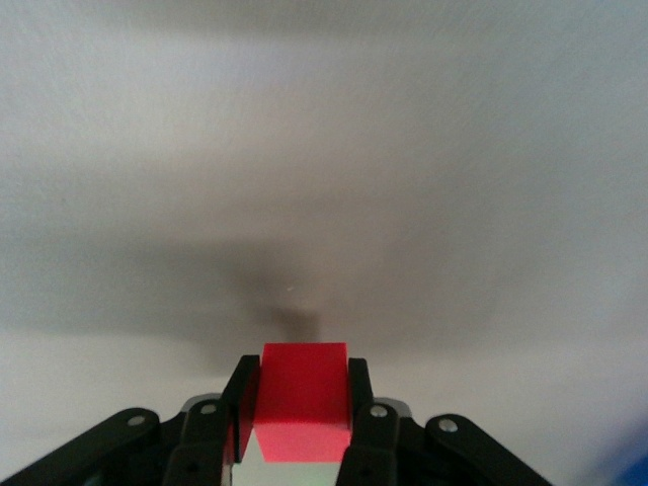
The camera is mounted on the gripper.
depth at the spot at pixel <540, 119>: 13.2 cm
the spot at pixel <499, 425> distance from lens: 25.6 cm
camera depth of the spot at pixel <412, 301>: 17.9 cm
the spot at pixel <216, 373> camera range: 19.7 cm
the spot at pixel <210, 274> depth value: 15.9 cm
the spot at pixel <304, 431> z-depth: 13.2 cm
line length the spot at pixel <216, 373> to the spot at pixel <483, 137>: 16.2 cm
